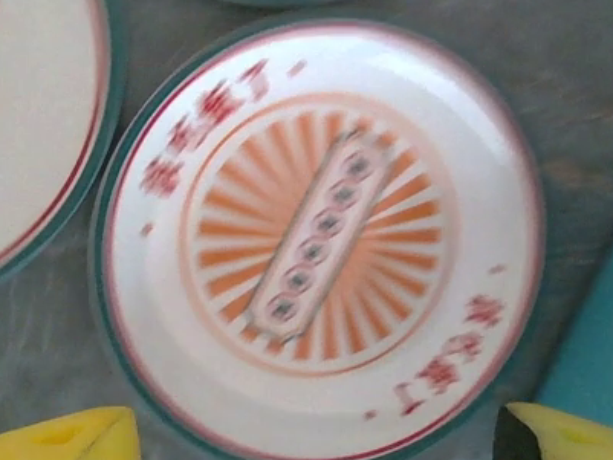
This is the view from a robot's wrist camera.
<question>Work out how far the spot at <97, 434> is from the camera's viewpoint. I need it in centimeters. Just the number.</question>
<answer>8.4</answer>
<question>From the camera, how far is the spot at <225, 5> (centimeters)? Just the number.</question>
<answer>22.4</answer>
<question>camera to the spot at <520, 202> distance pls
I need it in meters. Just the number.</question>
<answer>0.250</answer>
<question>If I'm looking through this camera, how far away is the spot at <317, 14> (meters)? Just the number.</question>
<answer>0.226</answer>
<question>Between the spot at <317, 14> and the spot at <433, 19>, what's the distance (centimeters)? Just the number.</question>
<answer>5.1</answer>
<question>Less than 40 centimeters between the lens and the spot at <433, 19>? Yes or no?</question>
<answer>yes</answer>
